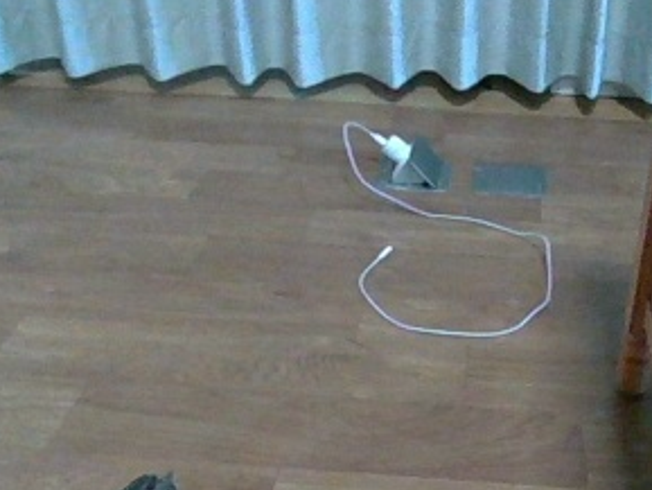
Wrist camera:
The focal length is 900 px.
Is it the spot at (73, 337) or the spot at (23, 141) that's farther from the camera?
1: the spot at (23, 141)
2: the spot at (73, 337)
1: the spot at (23, 141)
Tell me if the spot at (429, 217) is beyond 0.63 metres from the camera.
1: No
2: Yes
2: Yes
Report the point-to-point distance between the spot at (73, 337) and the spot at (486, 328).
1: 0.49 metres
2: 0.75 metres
1: 0.49 metres
